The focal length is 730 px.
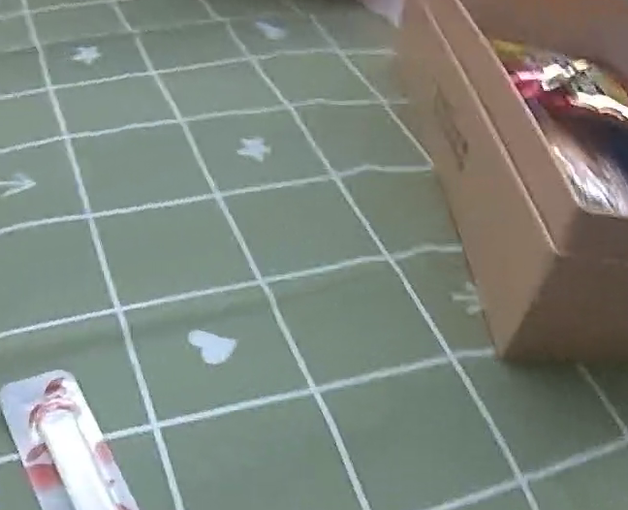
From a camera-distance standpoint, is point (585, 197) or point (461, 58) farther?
point (461, 58)

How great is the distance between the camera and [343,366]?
0.760ft

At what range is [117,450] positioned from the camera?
0.20 m

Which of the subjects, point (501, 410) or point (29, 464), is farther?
point (501, 410)

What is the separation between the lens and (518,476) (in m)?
0.21

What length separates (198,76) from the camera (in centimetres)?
34.8

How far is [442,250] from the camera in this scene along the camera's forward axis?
0.925 feet

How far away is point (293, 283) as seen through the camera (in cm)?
25.4

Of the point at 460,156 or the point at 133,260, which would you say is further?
the point at 460,156

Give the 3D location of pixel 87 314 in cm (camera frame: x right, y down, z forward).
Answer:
(-7.4, 1.9, 23.0)

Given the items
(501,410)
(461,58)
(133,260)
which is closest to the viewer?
(501,410)

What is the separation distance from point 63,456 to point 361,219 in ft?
0.49

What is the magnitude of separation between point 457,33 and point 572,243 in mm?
121

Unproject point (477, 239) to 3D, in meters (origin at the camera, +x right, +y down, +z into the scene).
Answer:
(0.062, -0.008, 0.272)

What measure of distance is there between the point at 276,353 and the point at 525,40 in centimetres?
24.3

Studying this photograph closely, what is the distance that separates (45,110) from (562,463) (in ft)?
0.85

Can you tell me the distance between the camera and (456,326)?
0.830 feet

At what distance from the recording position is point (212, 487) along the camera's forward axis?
0.19 meters

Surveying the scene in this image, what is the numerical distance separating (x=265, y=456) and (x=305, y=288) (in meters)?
0.07

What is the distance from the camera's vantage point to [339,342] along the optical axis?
239 millimetres

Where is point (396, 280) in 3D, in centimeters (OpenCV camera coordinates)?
(3.0, 0.9, 26.4)

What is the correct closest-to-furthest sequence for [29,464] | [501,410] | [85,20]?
[29,464]
[501,410]
[85,20]

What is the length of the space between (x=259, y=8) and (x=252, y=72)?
0.256ft
